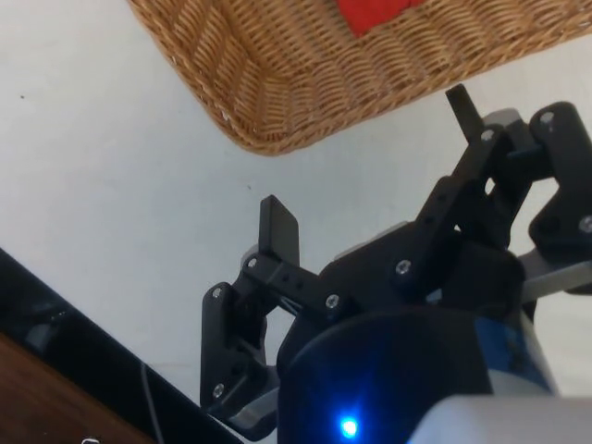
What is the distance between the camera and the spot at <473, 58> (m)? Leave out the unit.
0.360
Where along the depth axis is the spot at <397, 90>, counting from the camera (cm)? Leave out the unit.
38.0
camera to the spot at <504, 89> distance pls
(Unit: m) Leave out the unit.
0.439
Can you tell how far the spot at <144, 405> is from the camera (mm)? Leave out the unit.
907
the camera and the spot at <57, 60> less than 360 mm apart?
no
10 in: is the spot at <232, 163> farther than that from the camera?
yes
